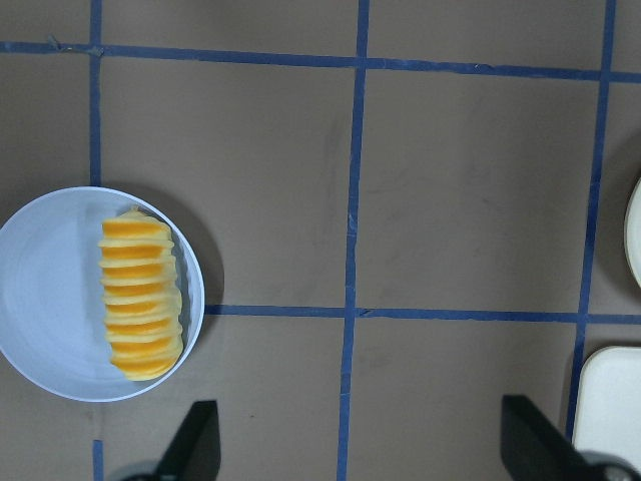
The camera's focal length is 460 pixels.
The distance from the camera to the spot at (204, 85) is 43.0 centimeters.
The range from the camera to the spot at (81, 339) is 45.5 centimeters.
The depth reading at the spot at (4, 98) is 42.3 centimeters.
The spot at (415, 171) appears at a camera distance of 44.8 centimeters.
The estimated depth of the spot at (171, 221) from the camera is 42.5 centimeters.
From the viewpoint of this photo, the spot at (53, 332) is 45.2 centimeters away.
